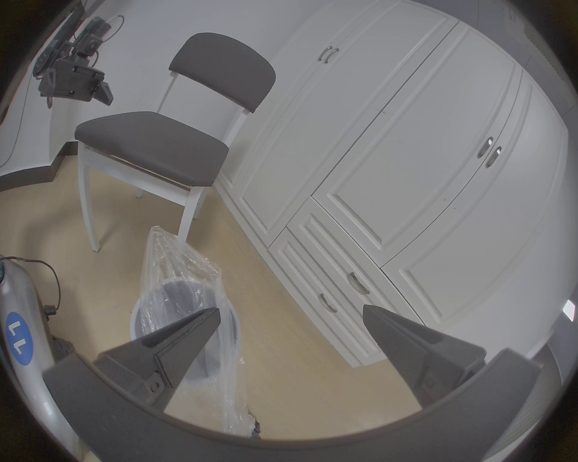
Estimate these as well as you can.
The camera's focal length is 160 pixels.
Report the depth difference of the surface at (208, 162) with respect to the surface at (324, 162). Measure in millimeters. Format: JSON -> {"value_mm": -257}
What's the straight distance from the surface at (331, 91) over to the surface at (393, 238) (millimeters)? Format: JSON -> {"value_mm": 662}
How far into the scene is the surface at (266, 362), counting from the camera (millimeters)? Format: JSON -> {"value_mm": 469}
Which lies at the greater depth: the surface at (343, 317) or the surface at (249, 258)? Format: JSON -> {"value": "surface at (249, 258)"}
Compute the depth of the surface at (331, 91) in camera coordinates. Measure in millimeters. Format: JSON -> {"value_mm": 523}
